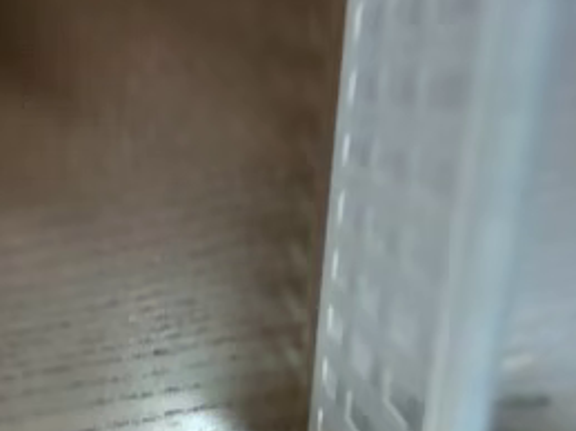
What is the distance between the spot at pixel 557,147 and the spot at pixel 245,183, measured point to point, in cm?
Answer: 8.0 cm
Now determine: the spot at pixel 5,258 or the spot at pixel 557,147, which is farther from the camera?
Answer: The spot at pixel 557,147
So how far away from us is the spot at pixel 181,103 in this picture, in cm?
Answer: 17.1 cm
i need the depth for the spot at pixel 245,183
Use cm.
Answer: 17.9 cm
Tell me the distance from the viewpoint to the spot at pixel 214,36. Use cm.
Answer: 17.1 cm
Determine the distance from the spot at pixel 3,181 to the spot at pixel 283,125. Use cm.
Answer: 6.8 cm
camera to the spot at pixel 283,125 distance pls
Use cm.
Answer: 17.9 cm
Give the depth of the spot at pixel 3,181 relative to the camera. Use cm.
Answer: 16.2 cm
